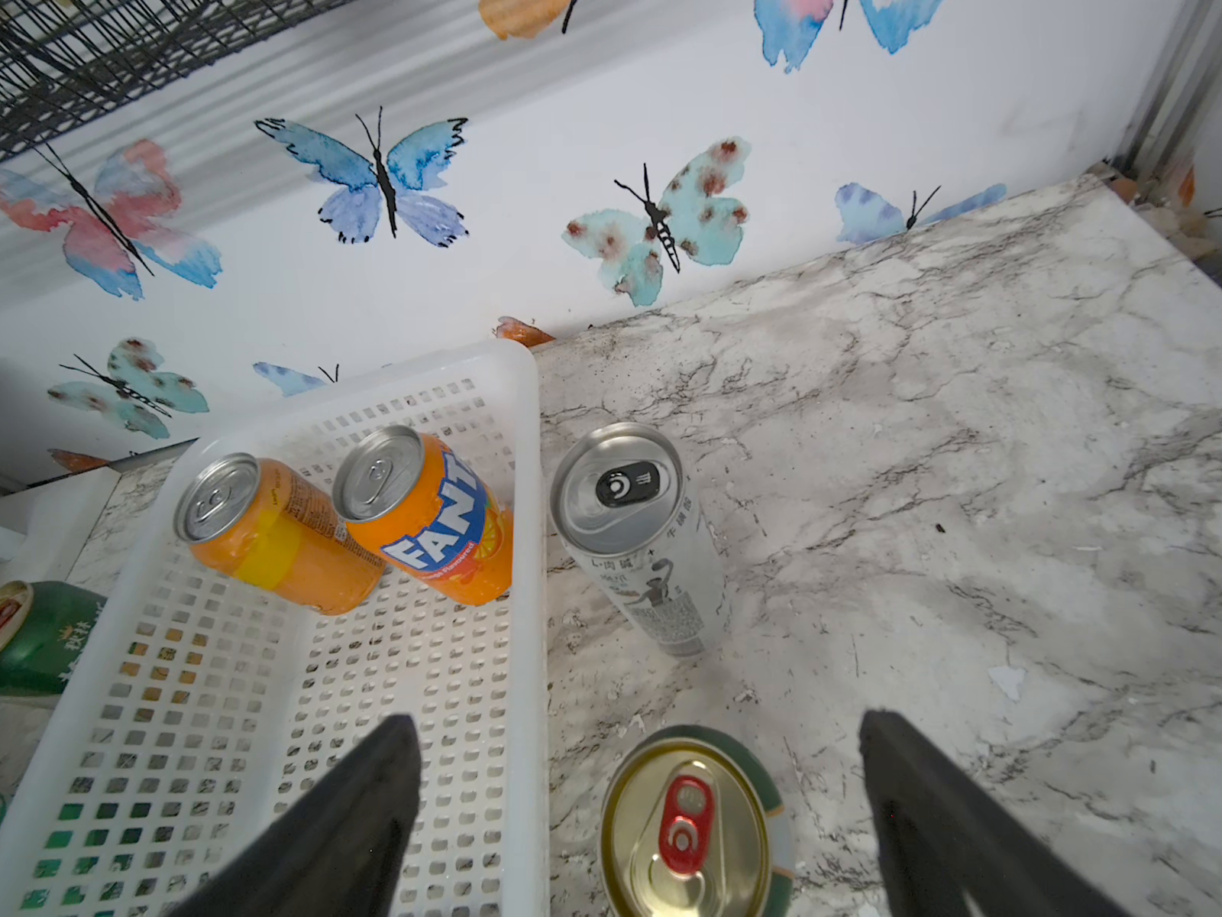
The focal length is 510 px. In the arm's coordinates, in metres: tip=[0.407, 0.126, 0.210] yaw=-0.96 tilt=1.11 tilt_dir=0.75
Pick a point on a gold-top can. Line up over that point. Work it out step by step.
Gold-top can: pixel (697, 829)
Going straight down, the gripper lands at: (703, 793)
Error right in the picture ≈ -0.003 m
Error up in the picture ≈ -0.009 m
Picture right, in the arm's axes = (cos(yaw), sin(yaw)) = (cos(-0.96), sin(-0.96)) = (0.574, -0.819)
Picture up, in the arm's axes = (-sin(yaw), cos(yaw)) = (0.819, 0.574)
Move = error right × picture right + error up × picture up = -0.003 × (0.574, -0.819) + (-0.009) × (0.819, 0.574) = (-0.009, -0.003) m
New position = tip + move = (0.407, 0.126) + (-0.009, -0.003) = (0.398, 0.123) m
Length of the move = √((-0.009)² + (-0.003)²) = 0.009 m
Lined up before the move (within 0.02 m)? 0.009 < 0.02, so yes
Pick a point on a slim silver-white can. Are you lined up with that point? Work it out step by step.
Slim silver-white can: pixel (626, 507)
Going straight down, the gripper lands at: (703, 793)
Error right in the picture ≈ -0.017 m
Error up in the picture ≈ 0.082 m
Picture right, in the arm's axes = (cos(yaw), sin(yaw)) = (cos(-0.96), sin(-0.96)) = (0.574, -0.819)
Picture up, in the arm's axes = (-sin(yaw), cos(yaw)) = (0.819, 0.574)
Move = error right × picture right + error up × picture up = -0.017 × (0.574, -0.819) + 0.082 × (0.819, 0.574) = (0.057, 0.061) m
New position = tip + move = (0.407, 0.126) + (0.057, 0.061) = (0.464, 0.187) m
Length of the move = √(0.057² + 0.061²) = 0.083 m
Lined up (within 0.02 m)? 0.083 ≥ 0.02, so no
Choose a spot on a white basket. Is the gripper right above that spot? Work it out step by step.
White basket: pixel (224, 692)
Going straight down, the gripper lands at: (703, 793)
Error right in the picture ≈ -0.302 m
Error up in the picture ≈ 0.057 m
Picture right, in the arm's axes = (cos(yaw), sin(yaw)) = (cos(-0.96), sin(-0.96)) = (0.574, -0.819)
Picture up, in the arm's axes = (-sin(yaw), cos(yaw)) = (0.819, 0.574)
Move = error right × picture right + error up × picture up = -0.302 × (0.574, -0.819) + 0.057 × (0.819, 0.574) = (-0.127, 0.280) m
New position = tip + move = (0.407, 0.126) + (-0.127, 0.280) = (0.280, 0.406) m
Length of the move = √((-0.127)² + 0.280²) = 0.307 m
Lined up (within 0.02 m)? 0.307 ≥ 0.02, so no
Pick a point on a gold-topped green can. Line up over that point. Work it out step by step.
Gold-topped green can: pixel (21, 638)
Going straight down, the gripper lands at: (703, 793)
Error right in the picture ≈ -0.378 m
Error up in the picture ≈ 0.073 m
Picture right, in the arm's axes = (cos(yaw), sin(yaw)) = (cos(-0.96), sin(-0.96)) = (0.574, -0.819)
Picture up, in the arm's axes = (-sin(yaw), cos(yaw)) = (0.819, 0.574)
Move = error right × picture right + error up × picture up = -0.378 × (0.574, -0.819) + 0.073 × (0.819, 0.574) = (-0.157, 0.351) m
New position = tip + move = (0.407, 0.126) + (-0.157, 0.351) = (0.250, 0.477) m
Length of the move = √((-0.157)² + 0.351²) = 0.385 m
Lined up before the move (within 0.02 m)? 0.385 ≥ 0.02, so no
